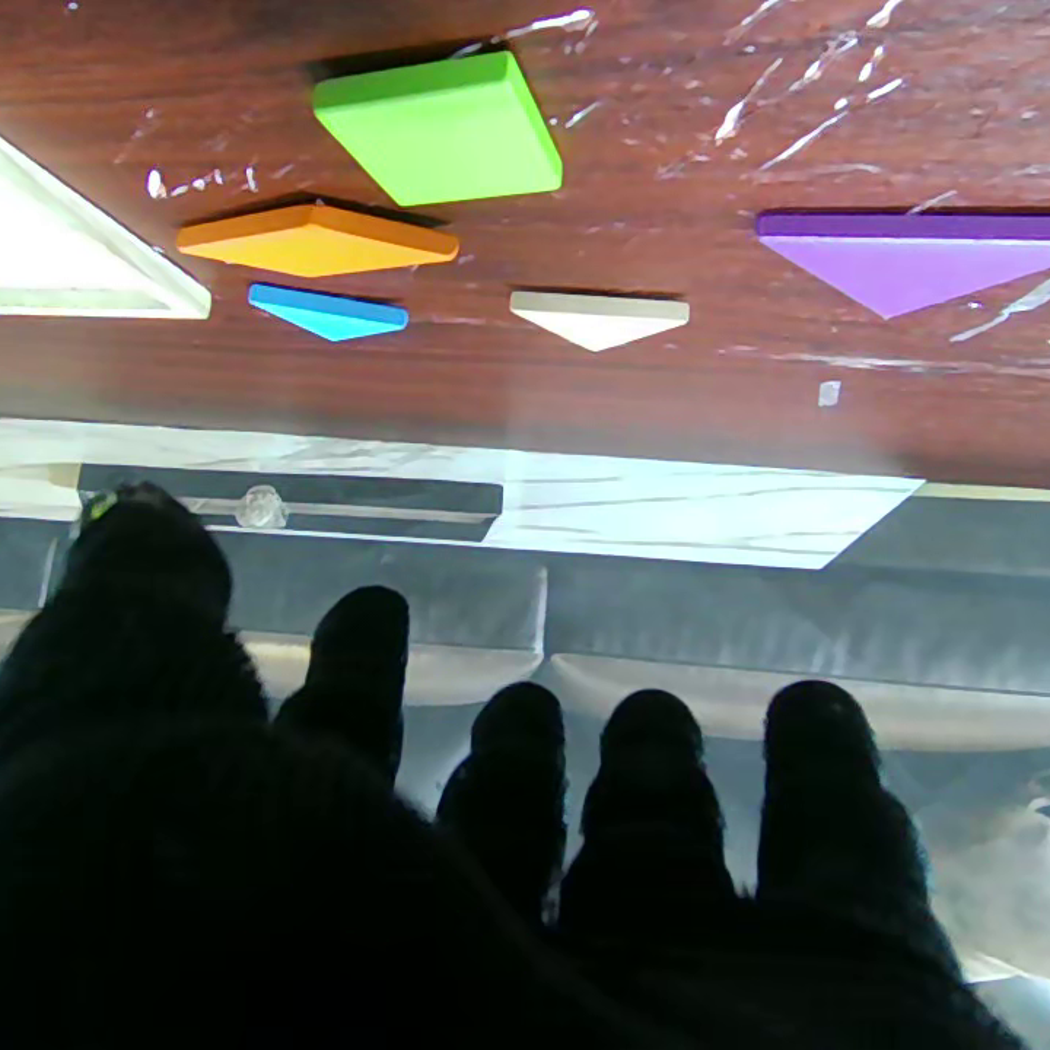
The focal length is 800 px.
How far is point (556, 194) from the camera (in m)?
0.232
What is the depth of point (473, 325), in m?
0.342
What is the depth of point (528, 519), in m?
0.640
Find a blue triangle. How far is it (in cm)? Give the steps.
Location: (339, 318)
Opposite edges: (249, 304), (399, 329)
Size in the image = sqrt((399 - 249)^2 + (329 - 304)^2) = 152 px
True size ≈ 6.2 cm
Depth = focal length * true size / size in the image = 800 * 6.2 / 152 = 32.6 cm
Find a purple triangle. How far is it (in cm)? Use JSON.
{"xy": [903, 260], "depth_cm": 23.8}
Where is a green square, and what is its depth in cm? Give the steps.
Location: (436, 121)
Opposite edges: (349, 150), (543, 118)
Size in the image = sqrt((543 - 349)^2 + (150 - 118)^2) = 197 px
True size ≈ 4.9 cm
Depth = focal length * true size / size in the image = 800 * 4.9 / 197 = 19.9 cm
